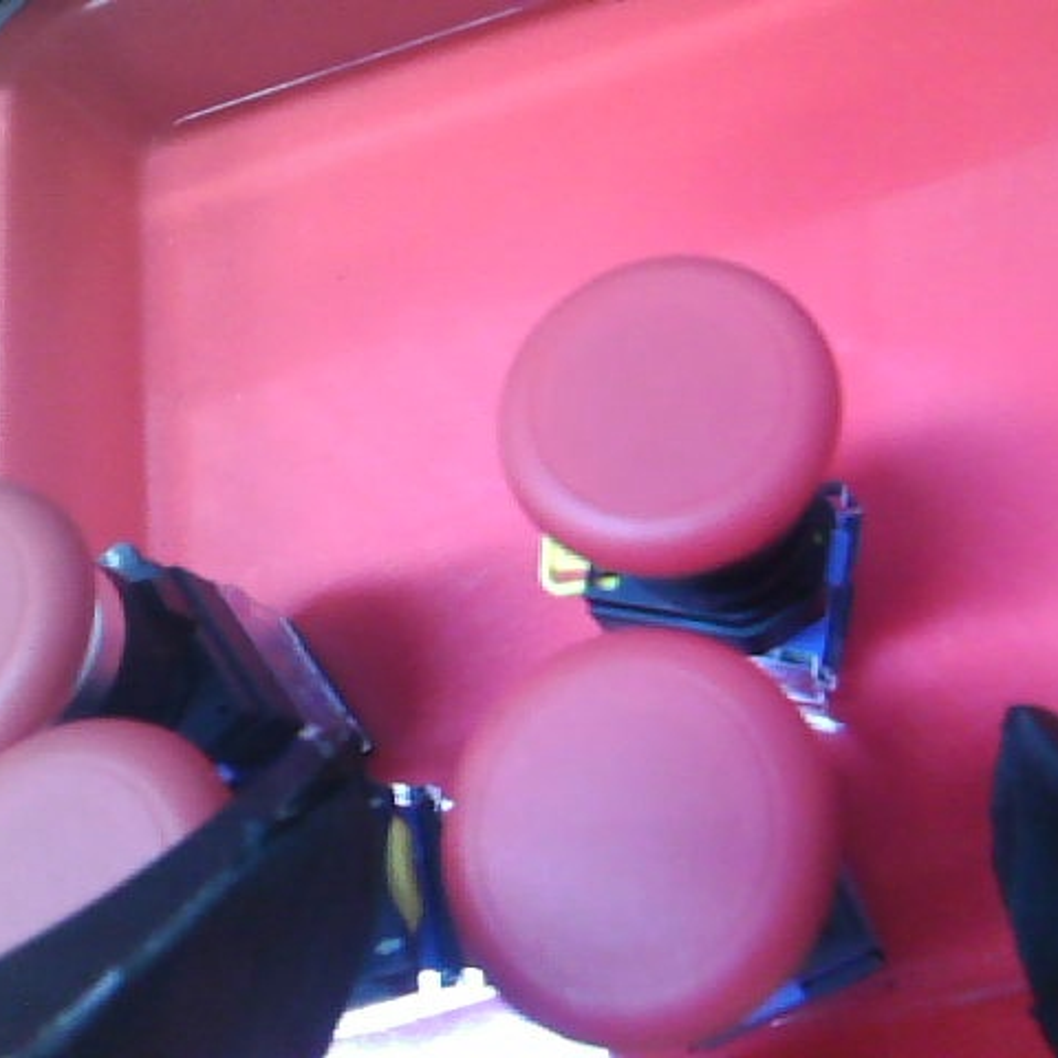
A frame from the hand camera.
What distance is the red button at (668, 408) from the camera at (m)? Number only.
0.118
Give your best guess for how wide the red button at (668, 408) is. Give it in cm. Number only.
3.7
